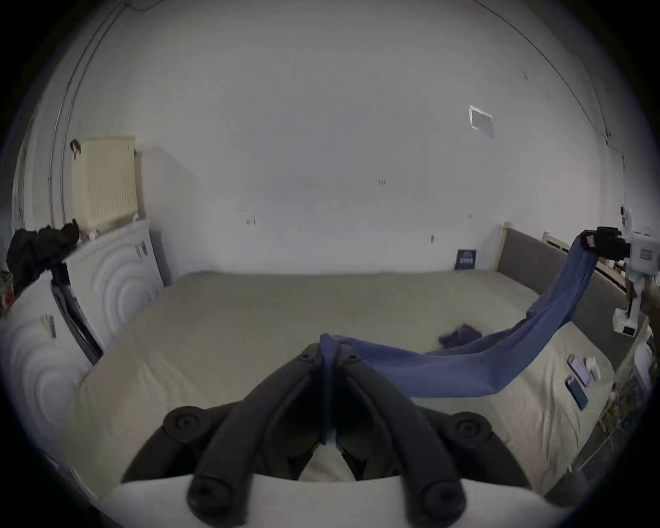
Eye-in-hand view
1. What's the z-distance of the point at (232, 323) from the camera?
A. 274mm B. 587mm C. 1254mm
B
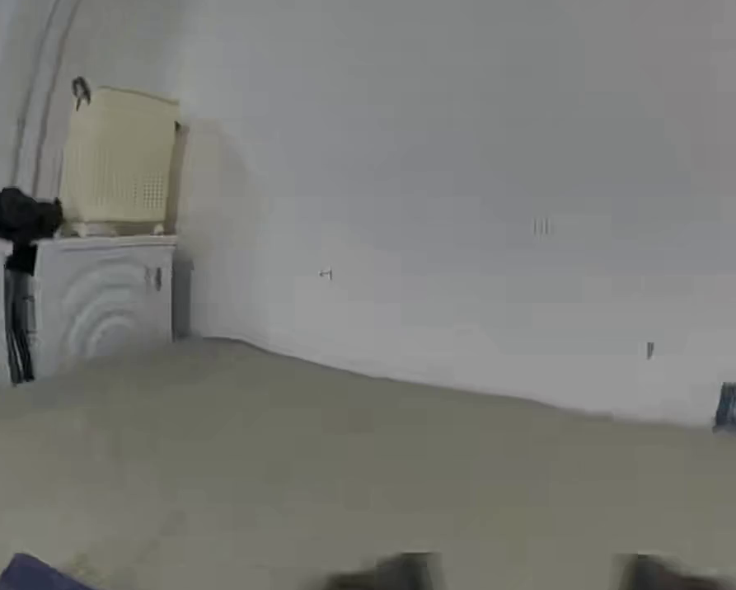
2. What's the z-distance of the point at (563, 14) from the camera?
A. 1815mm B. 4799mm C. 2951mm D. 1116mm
D
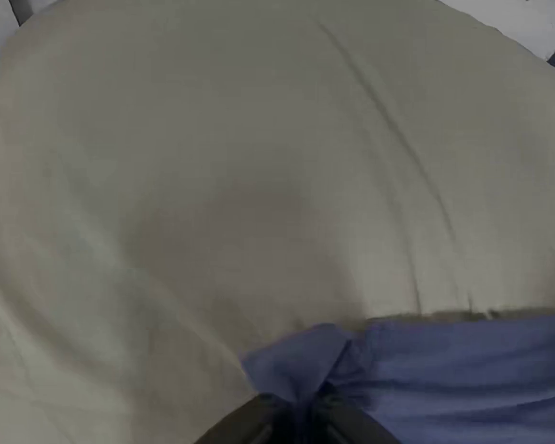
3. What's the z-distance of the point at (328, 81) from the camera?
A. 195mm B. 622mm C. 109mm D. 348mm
A
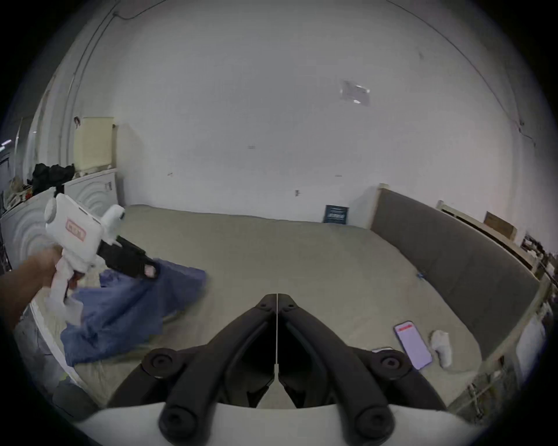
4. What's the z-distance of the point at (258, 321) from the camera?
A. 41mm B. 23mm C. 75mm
C
